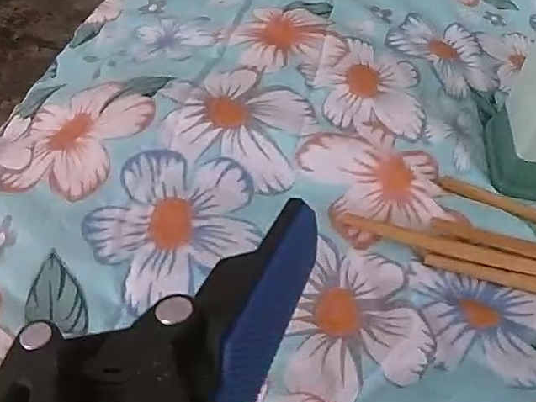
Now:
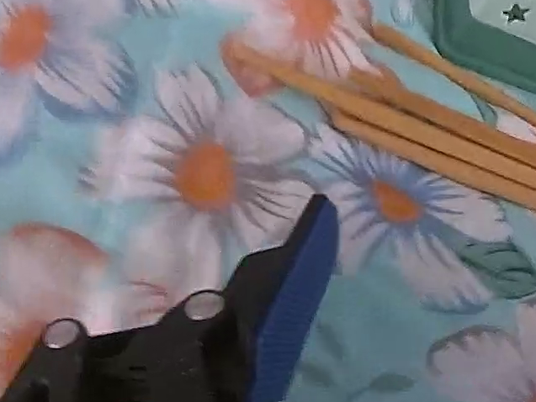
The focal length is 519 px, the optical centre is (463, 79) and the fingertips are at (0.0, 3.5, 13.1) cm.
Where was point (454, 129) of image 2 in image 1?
[518, 251]
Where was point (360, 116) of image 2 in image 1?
[443, 252]
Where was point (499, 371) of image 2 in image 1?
out of view
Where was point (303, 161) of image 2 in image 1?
[406, 293]
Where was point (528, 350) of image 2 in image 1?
out of view
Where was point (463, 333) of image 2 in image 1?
out of view
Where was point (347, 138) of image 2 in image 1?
[436, 270]
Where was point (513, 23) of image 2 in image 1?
out of view
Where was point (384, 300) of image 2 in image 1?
[480, 385]
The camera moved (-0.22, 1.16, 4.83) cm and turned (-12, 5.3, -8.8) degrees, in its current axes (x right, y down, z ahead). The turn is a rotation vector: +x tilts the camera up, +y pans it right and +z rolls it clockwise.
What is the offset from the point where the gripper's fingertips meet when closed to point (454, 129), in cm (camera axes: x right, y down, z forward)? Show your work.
In image 1: (518, 251)
Lens distortion: too large to triangulate
Estimated depth ≈ 16.6 cm
Right of the camera = (x − centre x) × depth ÷ focal length = (454 − 463) × 16.6 ÷ 519 = -0.3 cm
Down from the camera = (y − centre y) × depth ÷ focal length = (129 − 79) × 16.6 ÷ 519 = 1.6 cm
From the fingertips = (right, down, depth) − fingertips = (-0.3, 1.6, 16.6) − (0.0, 3.5, 13.1) = (-0.3, -1.9, 3.5) cm
If I closed now, would that point be between the fingertips? no
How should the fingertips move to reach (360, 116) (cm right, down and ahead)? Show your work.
In image 1: (443, 252)
Lens distortion: small
Without the rotation = (443, 252) rotated by (12, -5.3, 8.8) degrees = (379, 130)
Shift in x = 379 − 360 = 19 px
Pixels from centre = 379 − 463 = -84 px
Depth = (focal length × move right − pixels from centre × move ahead) ÷ shift = (519 × (-0.22) − (-84) × 4.83) ÷ 19 = (-114.18 − (-405.72)) ÷ 19 = 291.54 ÷ 19 = 15.3 cm
Right of the camera = (x − centre x) × depth ÷ focal length = (360 − 463) × 15.3 ÷ 519 = -3.0 cm
Down from the camera = (y − centre y) × depth ÷ focal length = (116 − 79) × 15.3 ÷ 519 = 1.1 cm
From the fingertips = (right, down, depth) − fingertips = (-3.0, 1.1, 15.3) − (0.0, 3.5, 13.1) = (-3.0, -2.4, 2.2) cm
If I closed now, would that point be between the fingertips? no
